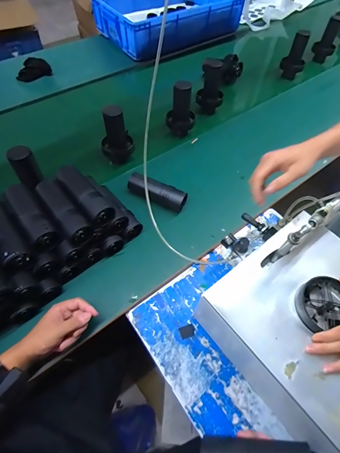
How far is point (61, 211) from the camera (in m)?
0.529
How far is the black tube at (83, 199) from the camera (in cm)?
58.2
